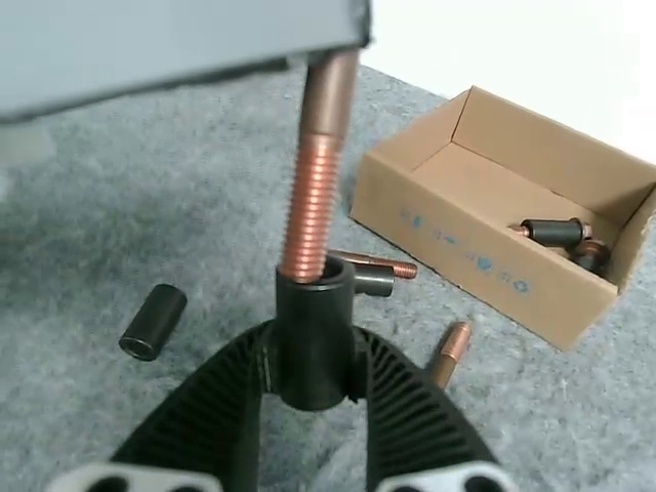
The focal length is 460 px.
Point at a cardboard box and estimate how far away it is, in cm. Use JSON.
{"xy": [482, 164], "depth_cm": 37.2}
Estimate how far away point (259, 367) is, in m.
0.109
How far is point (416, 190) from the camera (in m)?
0.254
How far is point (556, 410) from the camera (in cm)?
22.6
